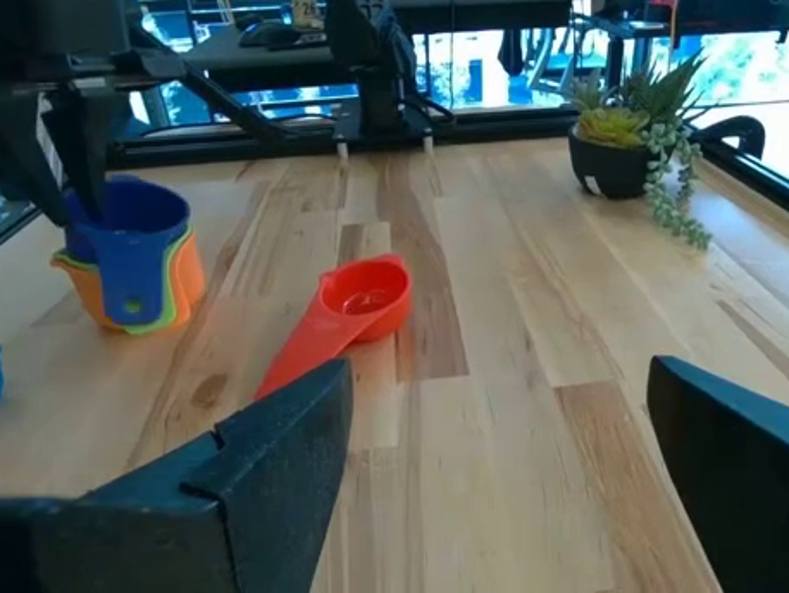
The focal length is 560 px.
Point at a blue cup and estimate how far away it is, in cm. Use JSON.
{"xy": [123, 242], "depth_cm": 33.6}
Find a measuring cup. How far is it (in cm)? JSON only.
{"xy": [357, 316], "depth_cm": 34.0}
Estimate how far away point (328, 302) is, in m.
0.363
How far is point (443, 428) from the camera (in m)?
0.296
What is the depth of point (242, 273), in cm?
45.0
